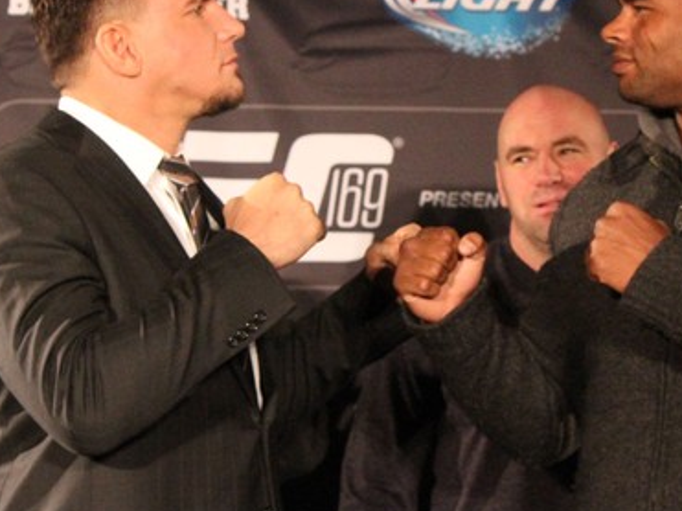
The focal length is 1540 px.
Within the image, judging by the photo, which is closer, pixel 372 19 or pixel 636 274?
pixel 636 274

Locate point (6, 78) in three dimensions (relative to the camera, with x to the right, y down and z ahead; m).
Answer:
(-0.81, -0.43, 3.79)

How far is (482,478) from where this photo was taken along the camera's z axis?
3401 millimetres

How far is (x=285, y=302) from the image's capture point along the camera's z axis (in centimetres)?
219

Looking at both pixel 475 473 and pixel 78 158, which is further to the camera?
pixel 475 473

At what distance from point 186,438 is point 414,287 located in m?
0.46

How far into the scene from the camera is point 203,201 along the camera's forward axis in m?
2.59

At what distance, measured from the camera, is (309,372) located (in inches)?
103

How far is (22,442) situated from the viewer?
2.24 m

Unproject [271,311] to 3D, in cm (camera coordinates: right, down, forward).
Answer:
(-10, 8, 218)

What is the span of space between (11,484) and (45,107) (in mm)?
1728

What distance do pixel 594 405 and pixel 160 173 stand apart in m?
0.77

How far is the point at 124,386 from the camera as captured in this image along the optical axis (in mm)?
2065

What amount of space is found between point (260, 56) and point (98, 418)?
188 cm

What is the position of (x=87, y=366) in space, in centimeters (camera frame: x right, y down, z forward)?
(-34, 15, 206)

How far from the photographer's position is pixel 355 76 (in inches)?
150

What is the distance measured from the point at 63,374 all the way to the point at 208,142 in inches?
71.3

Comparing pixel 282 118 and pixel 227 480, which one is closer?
pixel 227 480

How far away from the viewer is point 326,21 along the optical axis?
12.5ft

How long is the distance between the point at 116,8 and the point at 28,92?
1.44 metres

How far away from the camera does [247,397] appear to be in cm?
235
